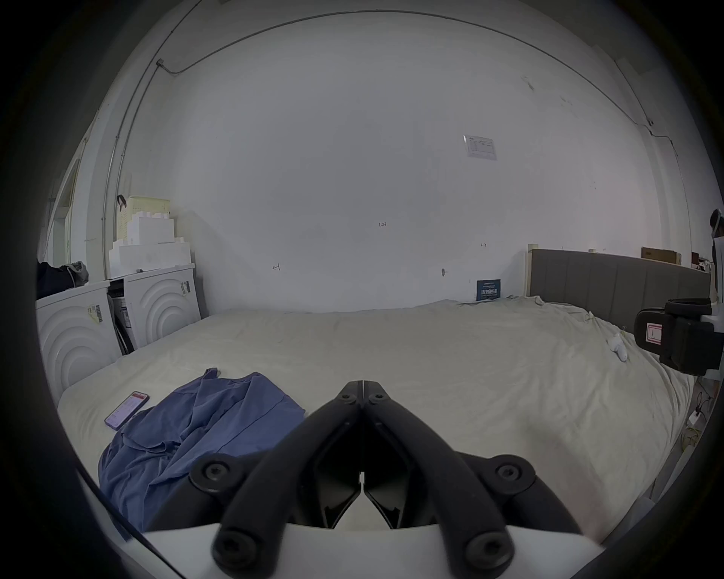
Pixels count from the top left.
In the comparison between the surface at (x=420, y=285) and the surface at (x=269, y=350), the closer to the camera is the surface at (x=269, y=350).
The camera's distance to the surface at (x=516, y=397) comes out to 35 cm.
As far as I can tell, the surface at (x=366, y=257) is 118 cm from the camera.
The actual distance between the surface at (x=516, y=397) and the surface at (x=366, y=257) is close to 98 cm.
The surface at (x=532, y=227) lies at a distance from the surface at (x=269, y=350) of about 163 cm.
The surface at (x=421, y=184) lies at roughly 109 cm from the camera.
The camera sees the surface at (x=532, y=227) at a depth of 109 cm.
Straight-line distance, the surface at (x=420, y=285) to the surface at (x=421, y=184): 58 cm.
